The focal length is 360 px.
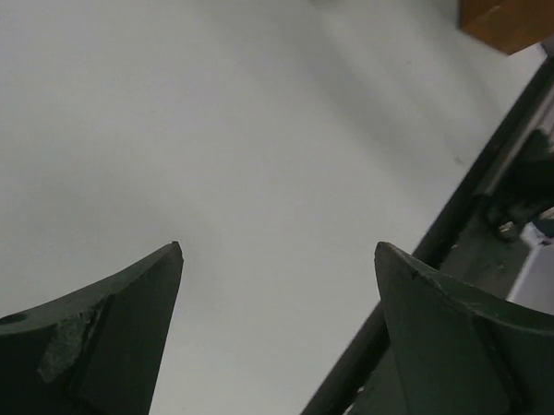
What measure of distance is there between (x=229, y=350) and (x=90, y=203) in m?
0.175

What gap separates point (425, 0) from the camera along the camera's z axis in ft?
1.577

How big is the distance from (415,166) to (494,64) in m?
0.237

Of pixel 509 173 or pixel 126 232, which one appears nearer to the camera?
pixel 126 232

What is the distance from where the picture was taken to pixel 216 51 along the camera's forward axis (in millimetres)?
352

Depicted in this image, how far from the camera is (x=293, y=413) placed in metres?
0.344

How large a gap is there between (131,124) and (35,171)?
3.27 inches

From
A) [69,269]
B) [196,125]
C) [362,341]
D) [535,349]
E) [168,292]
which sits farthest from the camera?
[362,341]

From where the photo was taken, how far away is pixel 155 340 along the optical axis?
0.121m

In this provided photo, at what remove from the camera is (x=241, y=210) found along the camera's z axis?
0.345 meters

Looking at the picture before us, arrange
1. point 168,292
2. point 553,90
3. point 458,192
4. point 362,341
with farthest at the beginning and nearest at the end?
point 553,90
point 458,192
point 362,341
point 168,292

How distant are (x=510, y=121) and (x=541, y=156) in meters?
0.072

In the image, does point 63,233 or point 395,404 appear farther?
point 395,404

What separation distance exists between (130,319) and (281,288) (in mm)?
260

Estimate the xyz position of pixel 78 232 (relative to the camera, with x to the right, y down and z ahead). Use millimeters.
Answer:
(-159, 20, 288)

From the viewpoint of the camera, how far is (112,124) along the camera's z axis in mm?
307

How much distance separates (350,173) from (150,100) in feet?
0.713

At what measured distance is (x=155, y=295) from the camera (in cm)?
12.0

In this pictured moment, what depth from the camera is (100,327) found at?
8.4 cm

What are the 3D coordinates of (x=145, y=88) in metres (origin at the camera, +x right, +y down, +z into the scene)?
(-0.117, -0.105, 0.321)

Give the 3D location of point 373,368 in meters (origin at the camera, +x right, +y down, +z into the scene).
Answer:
(0.104, 0.173, 0.384)

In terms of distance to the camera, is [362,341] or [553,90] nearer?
[362,341]

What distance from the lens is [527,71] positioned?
0.559m
